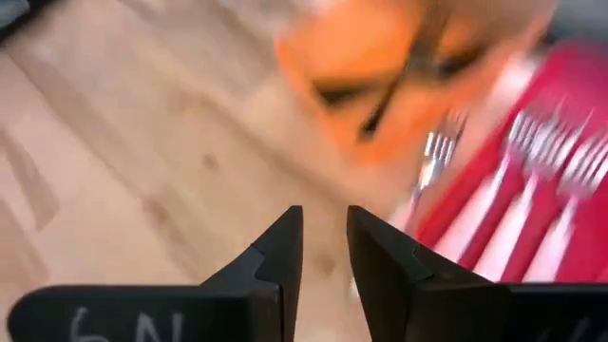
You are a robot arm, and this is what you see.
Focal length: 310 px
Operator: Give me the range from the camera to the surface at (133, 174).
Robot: Roughly 30.8 centimeters.
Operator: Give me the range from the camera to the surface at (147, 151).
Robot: Roughly 31.6 centimeters.
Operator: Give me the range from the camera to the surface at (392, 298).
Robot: Roughly 7.0 centimeters.
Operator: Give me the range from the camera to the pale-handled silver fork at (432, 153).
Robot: Roughly 26.8 centimeters.
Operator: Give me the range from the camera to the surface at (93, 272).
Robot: Roughly 27.5 centimeters.
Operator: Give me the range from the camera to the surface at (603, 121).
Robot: Roughly 25.2 centimeters.
